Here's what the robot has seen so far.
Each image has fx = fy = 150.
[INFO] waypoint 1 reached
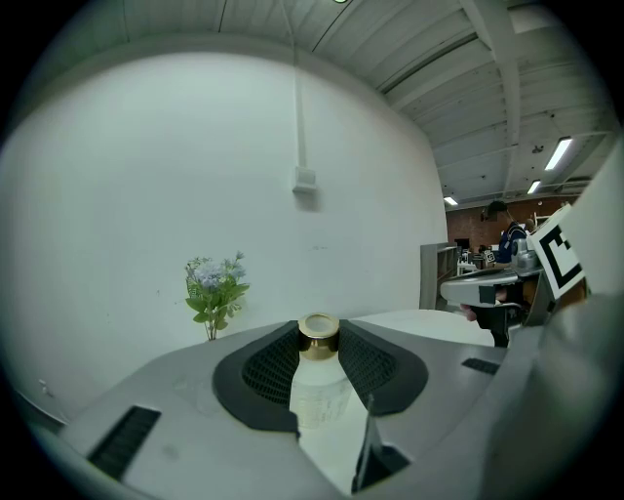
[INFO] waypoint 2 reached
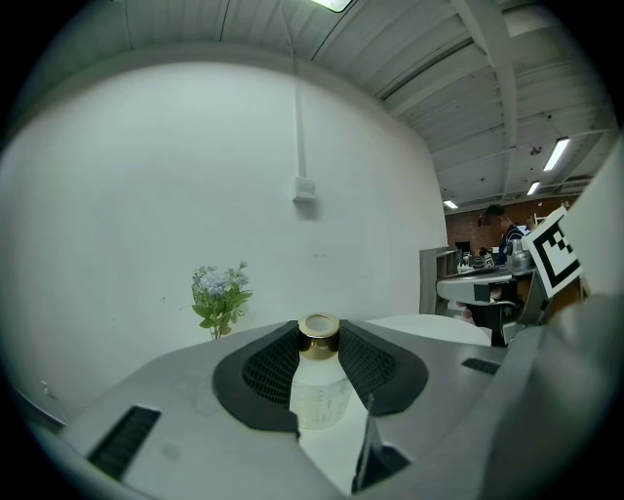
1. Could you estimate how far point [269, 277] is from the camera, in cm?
49.1
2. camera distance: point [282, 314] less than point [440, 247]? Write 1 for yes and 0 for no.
1
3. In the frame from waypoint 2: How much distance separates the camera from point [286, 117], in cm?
53.2
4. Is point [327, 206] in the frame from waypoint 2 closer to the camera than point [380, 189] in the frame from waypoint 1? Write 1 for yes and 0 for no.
1
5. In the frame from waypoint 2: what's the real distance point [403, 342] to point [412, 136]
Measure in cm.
197.1
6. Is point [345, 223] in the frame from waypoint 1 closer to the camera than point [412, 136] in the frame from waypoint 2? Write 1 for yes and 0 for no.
1
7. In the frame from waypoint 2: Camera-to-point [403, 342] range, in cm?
6.4
